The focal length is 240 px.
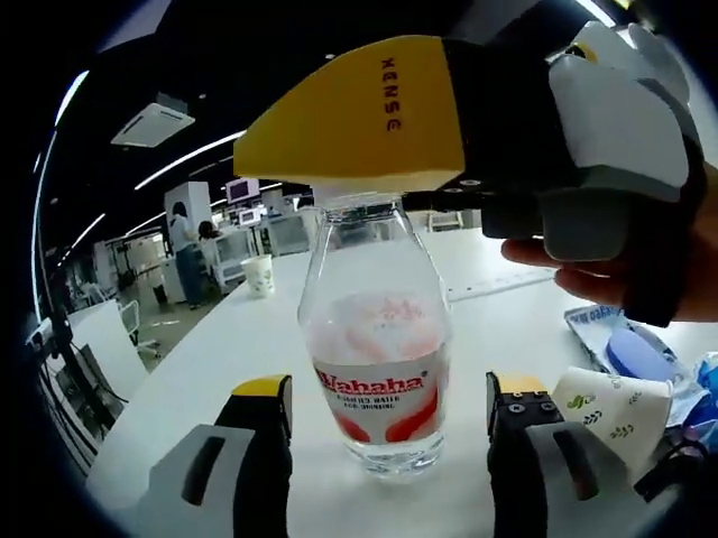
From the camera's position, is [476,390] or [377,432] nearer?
[377,432]

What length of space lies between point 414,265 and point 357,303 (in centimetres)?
2.1

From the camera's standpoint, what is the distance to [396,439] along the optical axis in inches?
3.14

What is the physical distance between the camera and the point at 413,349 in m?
0.07

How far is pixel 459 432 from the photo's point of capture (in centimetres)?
13.8

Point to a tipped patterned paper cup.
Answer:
[617,410]

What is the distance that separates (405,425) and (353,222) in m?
0.07

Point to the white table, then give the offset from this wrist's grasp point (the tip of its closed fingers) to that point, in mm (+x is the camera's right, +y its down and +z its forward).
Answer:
[224,349], offset (-221, 55, 152)

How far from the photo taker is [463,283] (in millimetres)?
400

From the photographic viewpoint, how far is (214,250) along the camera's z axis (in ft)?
6.66

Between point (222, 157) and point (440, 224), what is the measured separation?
13.678ft

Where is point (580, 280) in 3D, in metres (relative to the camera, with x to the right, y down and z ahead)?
(0.097, 0.002, 0.085)

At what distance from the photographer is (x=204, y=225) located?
76.02 inches

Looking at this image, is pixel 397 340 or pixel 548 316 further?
pixel 548 316

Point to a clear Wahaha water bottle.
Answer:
(379,369)

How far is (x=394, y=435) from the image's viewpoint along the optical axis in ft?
0.26

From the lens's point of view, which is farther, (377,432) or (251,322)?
(251,322)

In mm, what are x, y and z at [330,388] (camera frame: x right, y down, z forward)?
(-18, 39, 75)

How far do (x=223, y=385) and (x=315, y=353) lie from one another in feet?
0.74

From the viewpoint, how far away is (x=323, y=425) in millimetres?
159

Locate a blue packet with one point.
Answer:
[631,350]
